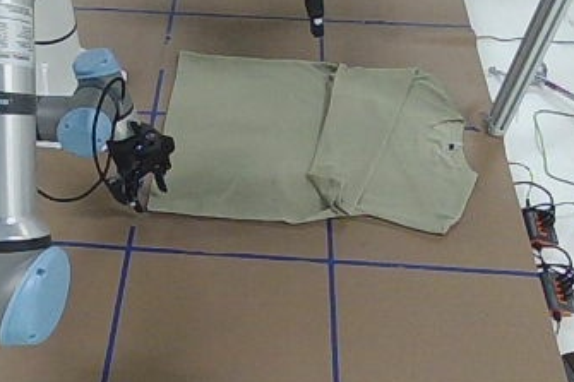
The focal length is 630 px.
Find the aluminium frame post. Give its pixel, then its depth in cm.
(497, 113), 138.4 cm
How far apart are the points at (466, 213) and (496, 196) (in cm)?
8.4
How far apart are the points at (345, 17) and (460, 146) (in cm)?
53.7
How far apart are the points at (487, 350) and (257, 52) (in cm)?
94.2
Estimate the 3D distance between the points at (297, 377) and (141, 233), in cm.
42.8
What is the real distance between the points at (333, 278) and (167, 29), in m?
0.864
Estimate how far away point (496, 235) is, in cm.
127.5
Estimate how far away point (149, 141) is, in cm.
112.3
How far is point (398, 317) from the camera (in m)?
1.165
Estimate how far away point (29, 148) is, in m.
0.706
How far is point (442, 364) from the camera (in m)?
1.113
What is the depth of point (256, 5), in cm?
173.1
